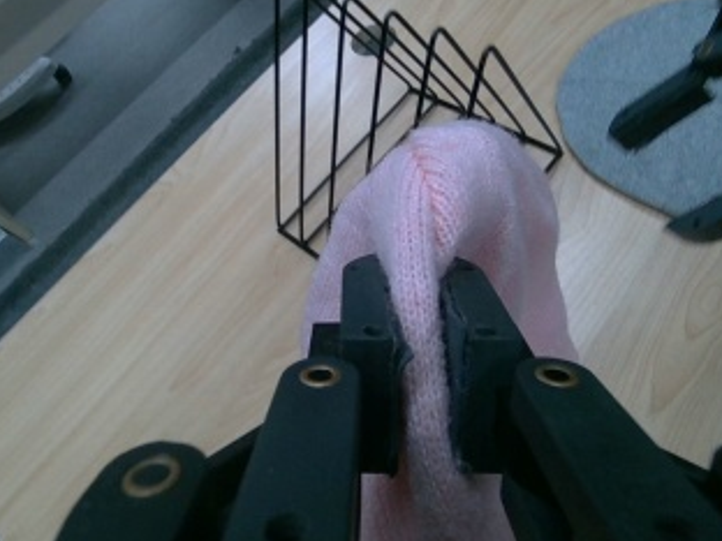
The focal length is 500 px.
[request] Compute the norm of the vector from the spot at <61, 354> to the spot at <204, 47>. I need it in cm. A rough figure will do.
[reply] 140 cm
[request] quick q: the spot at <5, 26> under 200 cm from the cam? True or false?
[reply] True
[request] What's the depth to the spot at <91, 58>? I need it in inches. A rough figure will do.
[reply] 67 in
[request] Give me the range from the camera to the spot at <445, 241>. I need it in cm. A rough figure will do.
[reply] 10 cm
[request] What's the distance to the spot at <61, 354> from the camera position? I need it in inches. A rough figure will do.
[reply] 17 in
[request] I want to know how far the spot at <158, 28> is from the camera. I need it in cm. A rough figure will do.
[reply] 168 cm
